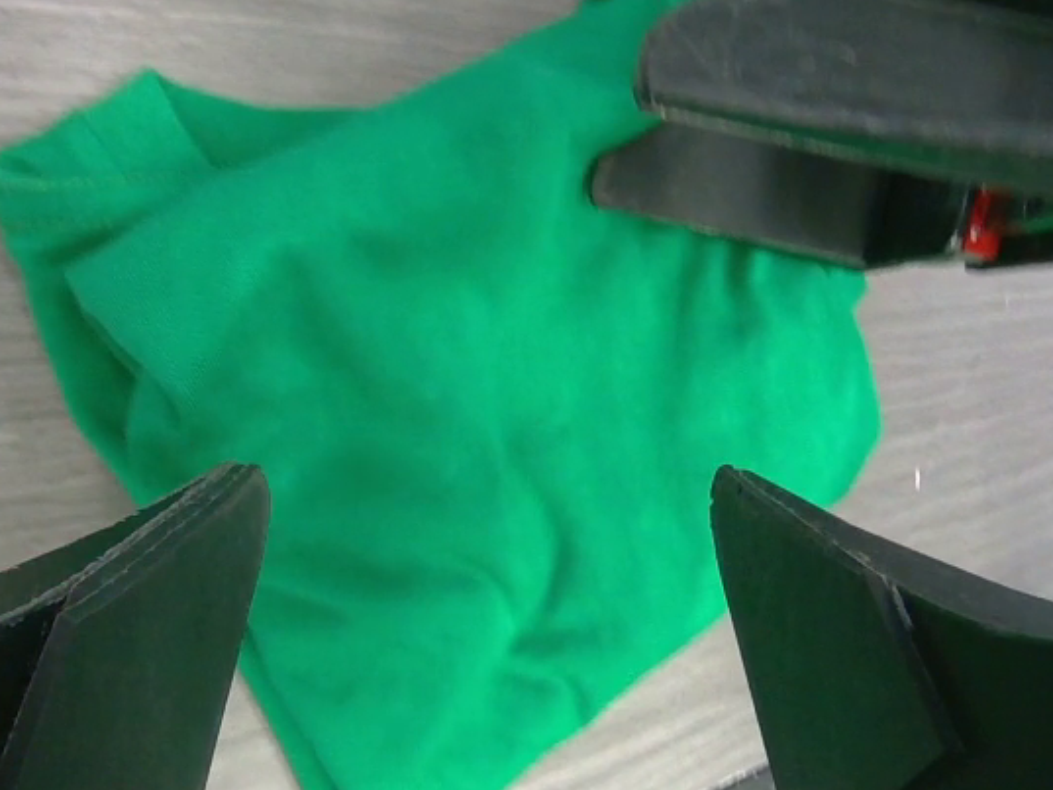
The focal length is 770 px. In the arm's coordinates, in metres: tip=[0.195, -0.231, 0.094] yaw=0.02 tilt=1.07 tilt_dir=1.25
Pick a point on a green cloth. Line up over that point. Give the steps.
Green cloth: pixel (489, 383)
Spot straight below the gripper: (386, 487)
Offset right in the picture ≈ 0.029 m
Offset up in the picture ≈ 0.028 m
Picture right, in the arm's axes = (cos(yaw), sin(yaw)) = (cos(0.02), sin(0.02)) = (1.000, 0.020)
Picture up, in the arm's axes = (-sin(yaw), cos(yaw)) = (-0.020, 1.000)
Move = offset right * picture right + offset up * picture up = 0.029 * (1.000, 0.020) + 0.028 * (-0.020, 1.000) = (0.028, 0.029) m
New position = tip + move = (0.195, -0.231) + (0.028, 0.029) = (0.223, -0.202) m
Distance to move = sqrt(0.028^2 + 0.029^2) = 0.040 m
Lined up before the move (within 0.02 m)? 0.040 >= 0.02, so no
